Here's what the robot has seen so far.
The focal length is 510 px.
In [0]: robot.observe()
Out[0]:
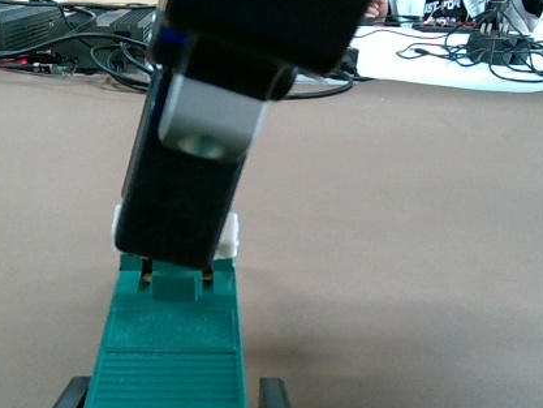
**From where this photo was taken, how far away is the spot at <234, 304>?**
Approx. 16.7 cm

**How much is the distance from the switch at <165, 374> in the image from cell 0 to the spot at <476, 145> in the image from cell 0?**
Approx. 37.9 cm

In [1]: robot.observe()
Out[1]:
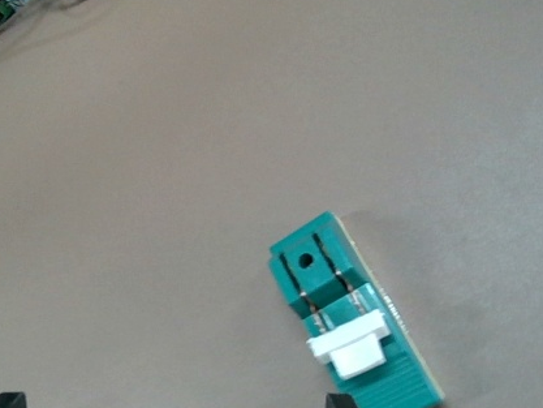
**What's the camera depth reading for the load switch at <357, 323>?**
Approx. 25.1 cm

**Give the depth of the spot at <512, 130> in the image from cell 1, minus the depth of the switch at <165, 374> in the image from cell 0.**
16.5 cm

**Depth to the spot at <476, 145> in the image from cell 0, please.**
Approx. 44.4 cm

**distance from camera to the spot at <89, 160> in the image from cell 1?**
Approx. 43.2 cm

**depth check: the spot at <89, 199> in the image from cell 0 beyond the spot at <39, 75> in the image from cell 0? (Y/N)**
N

